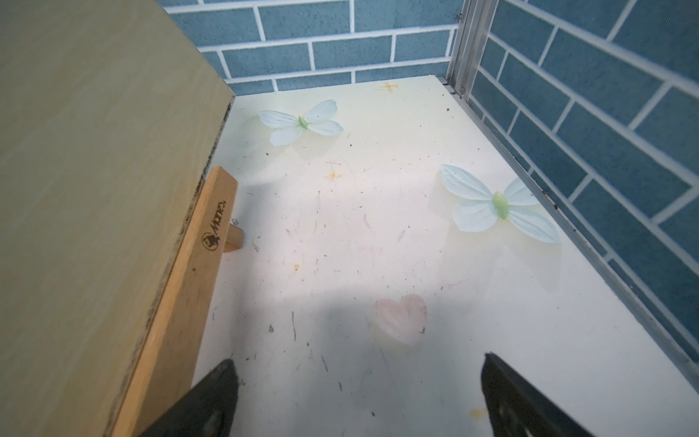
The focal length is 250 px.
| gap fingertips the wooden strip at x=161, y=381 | 8.1 centimetres |
